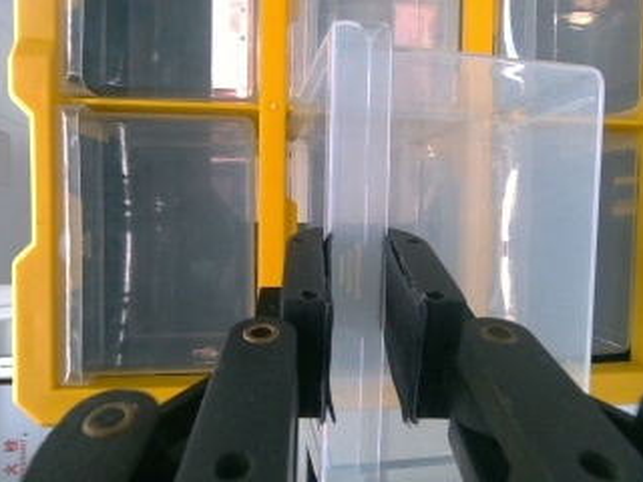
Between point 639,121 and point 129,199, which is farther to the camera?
point 639,121

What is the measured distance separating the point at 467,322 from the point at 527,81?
70 mm

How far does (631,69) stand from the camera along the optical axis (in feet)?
0.718

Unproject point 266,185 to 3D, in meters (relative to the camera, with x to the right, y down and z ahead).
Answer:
(-0.024, -0.024, 0.191)

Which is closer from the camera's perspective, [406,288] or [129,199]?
[406,288]

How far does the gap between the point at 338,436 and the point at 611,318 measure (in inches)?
7.75

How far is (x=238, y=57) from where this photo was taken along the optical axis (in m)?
0.192

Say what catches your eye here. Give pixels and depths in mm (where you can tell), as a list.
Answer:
- lip (358, 201): 88 mm
- transparent drawer wall (503, 219)

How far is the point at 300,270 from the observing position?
0.086 metres

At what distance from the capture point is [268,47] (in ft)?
0.619

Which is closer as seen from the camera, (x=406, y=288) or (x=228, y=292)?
(x=406, y=288)

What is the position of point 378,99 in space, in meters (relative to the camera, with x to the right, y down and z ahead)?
(0.011, -0.028, 0.087)

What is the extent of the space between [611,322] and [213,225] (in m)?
0.203

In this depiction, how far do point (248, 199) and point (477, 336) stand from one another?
138mm

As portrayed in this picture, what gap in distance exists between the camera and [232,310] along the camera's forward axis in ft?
0.637

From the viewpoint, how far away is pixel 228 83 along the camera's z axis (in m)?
0.192

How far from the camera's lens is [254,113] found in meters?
0.191

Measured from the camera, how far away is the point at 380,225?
0.089 m
